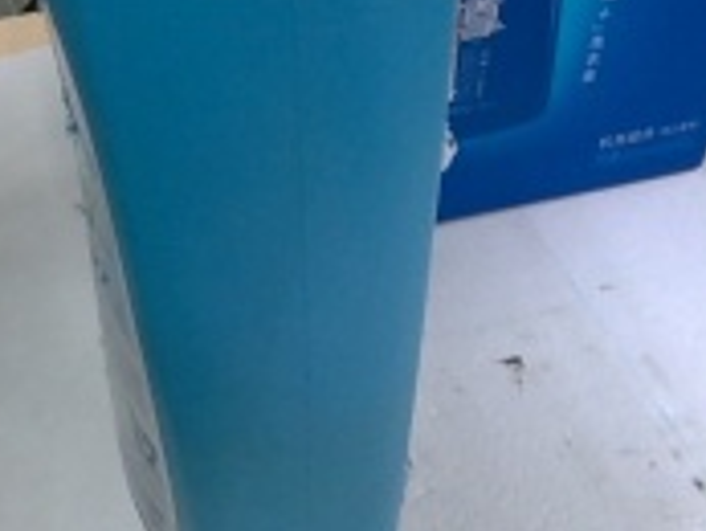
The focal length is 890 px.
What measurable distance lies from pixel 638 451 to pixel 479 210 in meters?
0.13

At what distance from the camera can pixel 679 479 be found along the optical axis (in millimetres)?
297

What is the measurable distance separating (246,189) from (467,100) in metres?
0.26

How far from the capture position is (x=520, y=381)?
1.072 ft

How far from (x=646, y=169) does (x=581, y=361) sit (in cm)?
11.4

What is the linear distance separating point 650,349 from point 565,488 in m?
0.07

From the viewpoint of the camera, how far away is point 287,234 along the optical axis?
0.10 meters

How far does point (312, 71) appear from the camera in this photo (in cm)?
9.5

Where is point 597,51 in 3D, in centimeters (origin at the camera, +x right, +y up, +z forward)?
(9.2, 8.1, 35.6)

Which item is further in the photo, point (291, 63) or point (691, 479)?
point (691, 479)

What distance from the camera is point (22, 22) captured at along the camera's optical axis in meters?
0.53

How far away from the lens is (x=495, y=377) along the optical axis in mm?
328

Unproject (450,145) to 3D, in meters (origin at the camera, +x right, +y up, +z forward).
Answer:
(0.038, 0.047, 0.363)

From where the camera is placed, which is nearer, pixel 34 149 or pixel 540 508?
pixel 540 508

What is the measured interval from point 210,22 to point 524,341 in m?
0.27

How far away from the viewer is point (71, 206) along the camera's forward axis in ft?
1.31

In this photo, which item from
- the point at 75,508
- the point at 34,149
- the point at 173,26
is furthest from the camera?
the point at 34,149

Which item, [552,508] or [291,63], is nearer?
[291,63]

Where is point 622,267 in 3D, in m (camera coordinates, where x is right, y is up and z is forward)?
(0.107, -0.002, 0.370)

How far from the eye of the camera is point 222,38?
0.09m

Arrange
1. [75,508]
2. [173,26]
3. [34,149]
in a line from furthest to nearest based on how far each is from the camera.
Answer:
[34,149] → [75,508] → [173,26]

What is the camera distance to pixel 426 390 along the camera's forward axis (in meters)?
0.32

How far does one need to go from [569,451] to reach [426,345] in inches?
2.59
